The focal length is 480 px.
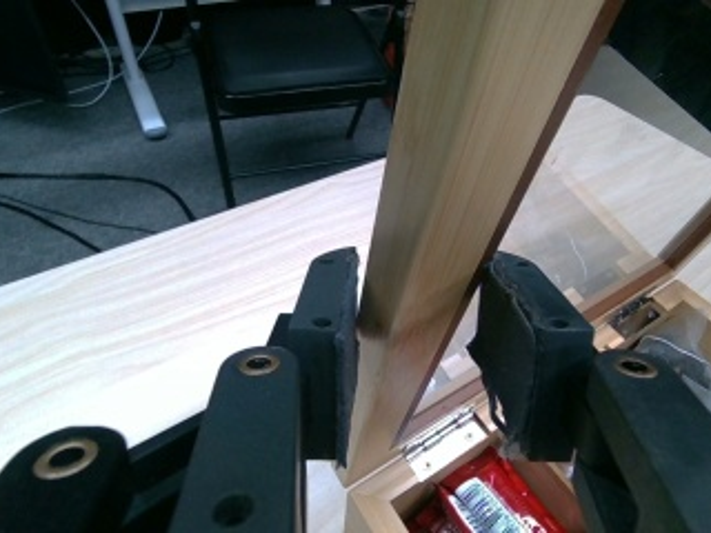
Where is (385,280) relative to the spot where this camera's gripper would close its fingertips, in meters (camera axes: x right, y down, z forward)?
(-0.010, -0.005, -0.020)

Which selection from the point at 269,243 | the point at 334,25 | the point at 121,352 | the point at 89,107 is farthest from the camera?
the point at 89,107

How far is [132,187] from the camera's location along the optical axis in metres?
1.391

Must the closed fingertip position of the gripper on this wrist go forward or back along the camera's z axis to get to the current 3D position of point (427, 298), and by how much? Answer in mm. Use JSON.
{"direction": "back", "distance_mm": 21}

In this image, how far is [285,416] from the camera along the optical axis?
0.061 m

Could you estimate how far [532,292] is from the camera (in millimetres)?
84

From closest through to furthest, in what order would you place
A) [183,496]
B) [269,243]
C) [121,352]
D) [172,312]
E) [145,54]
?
[183,496], [121,352], [172,312], [269,243], [145,54]

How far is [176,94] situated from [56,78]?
39.5 cm

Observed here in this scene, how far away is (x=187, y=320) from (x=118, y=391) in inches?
2.38

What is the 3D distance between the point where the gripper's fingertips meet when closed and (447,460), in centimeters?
11.7

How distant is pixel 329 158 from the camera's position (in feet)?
5.029

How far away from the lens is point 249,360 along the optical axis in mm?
72

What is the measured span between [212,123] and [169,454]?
1086mm

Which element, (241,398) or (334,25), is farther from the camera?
(334,25)

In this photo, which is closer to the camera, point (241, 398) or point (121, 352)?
point (241, 398)

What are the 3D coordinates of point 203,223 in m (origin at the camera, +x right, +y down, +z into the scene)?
(-0.123, -0.035, 0.399)

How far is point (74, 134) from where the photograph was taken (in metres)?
1.545

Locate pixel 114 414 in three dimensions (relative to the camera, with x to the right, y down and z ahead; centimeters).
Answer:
(-14.0, 8.6, 28.6)

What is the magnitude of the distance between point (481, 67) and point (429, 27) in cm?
1.0

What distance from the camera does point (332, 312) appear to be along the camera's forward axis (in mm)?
85

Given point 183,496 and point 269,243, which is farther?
point 269,243

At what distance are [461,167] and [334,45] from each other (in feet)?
3.816

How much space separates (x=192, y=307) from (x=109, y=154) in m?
1.356

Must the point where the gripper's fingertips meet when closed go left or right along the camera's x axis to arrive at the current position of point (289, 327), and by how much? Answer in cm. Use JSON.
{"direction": "left", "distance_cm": 2.6}

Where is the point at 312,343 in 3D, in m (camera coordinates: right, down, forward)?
(-0.007, 0.013, 0.079)

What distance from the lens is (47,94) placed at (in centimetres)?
147.4

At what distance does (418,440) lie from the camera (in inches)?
8.03
